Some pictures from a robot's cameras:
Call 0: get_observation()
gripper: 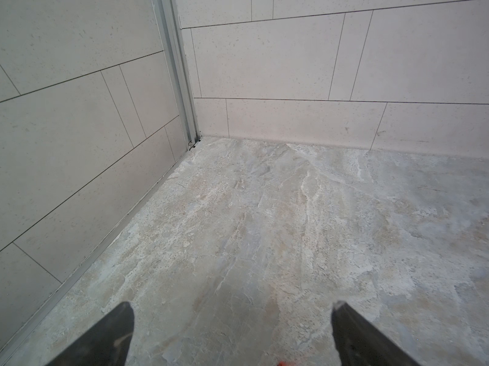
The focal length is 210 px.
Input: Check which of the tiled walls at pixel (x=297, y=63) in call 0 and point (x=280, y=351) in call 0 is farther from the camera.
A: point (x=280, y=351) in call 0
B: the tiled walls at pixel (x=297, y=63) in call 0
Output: B: the tiled walls at pixel (x=297, y=63) in call 0
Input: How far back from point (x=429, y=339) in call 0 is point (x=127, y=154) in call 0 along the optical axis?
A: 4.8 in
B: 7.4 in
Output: B: 7.4 in
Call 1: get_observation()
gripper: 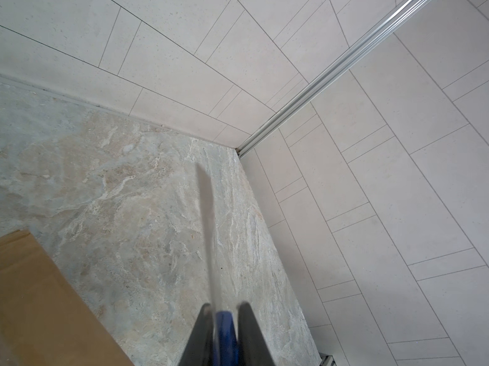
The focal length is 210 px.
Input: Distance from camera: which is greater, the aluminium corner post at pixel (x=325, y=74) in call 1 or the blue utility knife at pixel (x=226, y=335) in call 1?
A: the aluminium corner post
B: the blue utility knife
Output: A: the aluminium corner post
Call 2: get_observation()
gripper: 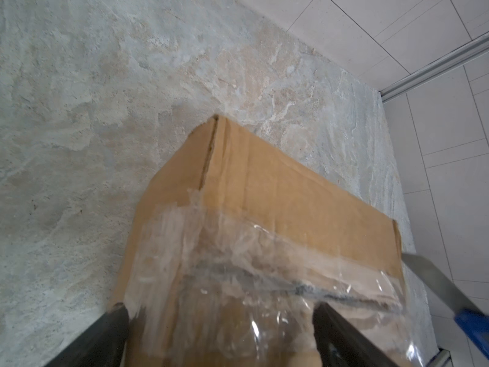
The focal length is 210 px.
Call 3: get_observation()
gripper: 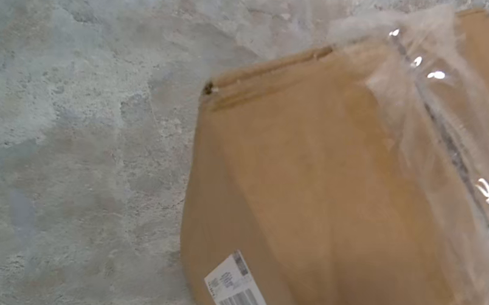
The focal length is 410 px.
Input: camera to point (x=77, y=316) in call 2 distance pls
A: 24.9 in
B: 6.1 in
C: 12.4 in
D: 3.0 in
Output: B: 6.1 in
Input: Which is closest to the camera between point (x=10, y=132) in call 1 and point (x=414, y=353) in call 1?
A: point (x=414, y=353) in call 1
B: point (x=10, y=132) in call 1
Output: B: point (x=10, y=132) in call 1
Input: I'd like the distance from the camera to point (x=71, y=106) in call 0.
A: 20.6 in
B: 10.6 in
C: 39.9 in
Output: B: 10.6 in
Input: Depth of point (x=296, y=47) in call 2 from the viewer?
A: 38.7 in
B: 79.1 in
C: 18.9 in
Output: C: 18.9 in
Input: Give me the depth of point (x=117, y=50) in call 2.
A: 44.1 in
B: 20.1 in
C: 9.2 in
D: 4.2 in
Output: C: 9.2 in
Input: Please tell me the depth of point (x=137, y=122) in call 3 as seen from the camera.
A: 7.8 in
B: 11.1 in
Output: B: 11.1 in
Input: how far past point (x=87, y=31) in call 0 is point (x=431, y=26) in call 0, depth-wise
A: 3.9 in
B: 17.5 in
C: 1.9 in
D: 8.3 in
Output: C: 1.9 in
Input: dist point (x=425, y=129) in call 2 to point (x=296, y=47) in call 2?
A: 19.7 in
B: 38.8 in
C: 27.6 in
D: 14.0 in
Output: A: 19.7 in
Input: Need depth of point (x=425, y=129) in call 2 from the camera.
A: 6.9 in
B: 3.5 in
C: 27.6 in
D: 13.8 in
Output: C: 27.6 in
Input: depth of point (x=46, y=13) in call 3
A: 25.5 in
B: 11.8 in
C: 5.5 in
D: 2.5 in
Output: B: 11.8 in
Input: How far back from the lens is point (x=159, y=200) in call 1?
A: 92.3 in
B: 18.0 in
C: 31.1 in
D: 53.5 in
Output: B: 18.0 in
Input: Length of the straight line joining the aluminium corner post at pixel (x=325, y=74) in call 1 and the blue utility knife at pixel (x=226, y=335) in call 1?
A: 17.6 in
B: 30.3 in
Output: B: 30.3 in
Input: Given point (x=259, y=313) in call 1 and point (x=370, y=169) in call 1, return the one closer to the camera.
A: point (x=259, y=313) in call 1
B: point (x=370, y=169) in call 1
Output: A: point (x=259, y=313) in call 1
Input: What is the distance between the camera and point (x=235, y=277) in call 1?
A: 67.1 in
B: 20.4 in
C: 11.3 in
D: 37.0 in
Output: B: 20.4 in
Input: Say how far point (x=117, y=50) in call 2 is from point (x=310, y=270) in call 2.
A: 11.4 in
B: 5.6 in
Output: A: 11.4 in
